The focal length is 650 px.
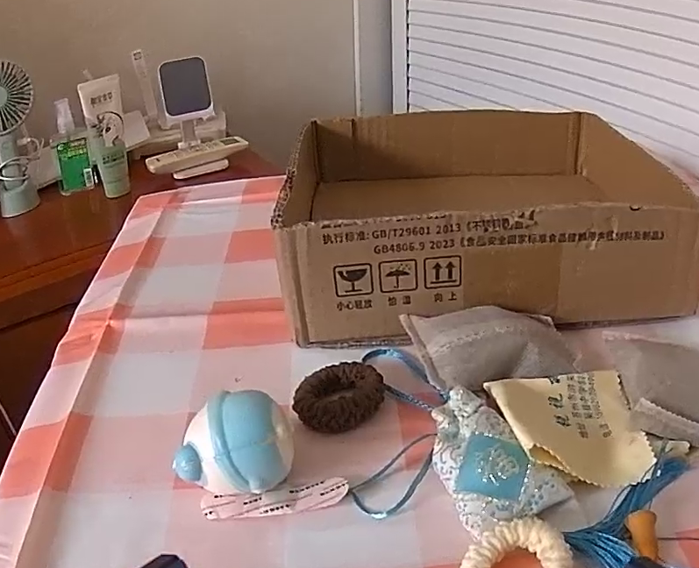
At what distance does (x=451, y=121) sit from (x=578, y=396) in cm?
31.9

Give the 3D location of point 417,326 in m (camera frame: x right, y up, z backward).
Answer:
(0.037, -0.023, -0.357)

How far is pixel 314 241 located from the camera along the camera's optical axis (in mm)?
343

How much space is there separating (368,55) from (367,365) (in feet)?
3.102

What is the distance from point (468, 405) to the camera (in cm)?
29.4

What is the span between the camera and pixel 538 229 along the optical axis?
1.127 ft

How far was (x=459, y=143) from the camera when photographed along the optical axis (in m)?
0.572

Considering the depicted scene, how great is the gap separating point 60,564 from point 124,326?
0.187m

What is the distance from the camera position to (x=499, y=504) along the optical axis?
251 millimetres

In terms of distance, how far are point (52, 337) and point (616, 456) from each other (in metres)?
0.623

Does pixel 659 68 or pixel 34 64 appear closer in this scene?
pixel 659 68

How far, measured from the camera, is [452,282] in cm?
35.9

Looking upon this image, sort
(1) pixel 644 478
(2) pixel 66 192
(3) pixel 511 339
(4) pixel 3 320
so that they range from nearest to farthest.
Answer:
(1) pixel 644 478 < (3) pixel 511 339 < (4) pixel 3 320 < (2) pixel 66 192

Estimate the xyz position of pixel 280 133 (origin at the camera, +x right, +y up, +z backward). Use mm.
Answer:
(-128, 278, -1177)

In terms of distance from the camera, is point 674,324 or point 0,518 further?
point 674,324

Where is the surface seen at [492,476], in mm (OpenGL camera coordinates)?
(59, -79, -258)

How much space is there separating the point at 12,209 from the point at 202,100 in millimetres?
292

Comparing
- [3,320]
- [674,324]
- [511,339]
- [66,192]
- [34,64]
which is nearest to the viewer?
[511,339]

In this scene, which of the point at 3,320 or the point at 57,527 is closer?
the point at 57,527

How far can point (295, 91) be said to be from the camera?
115.2 cm

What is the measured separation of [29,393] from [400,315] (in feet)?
1.780

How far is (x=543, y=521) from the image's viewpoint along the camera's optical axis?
234 millimetres

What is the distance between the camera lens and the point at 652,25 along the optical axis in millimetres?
643
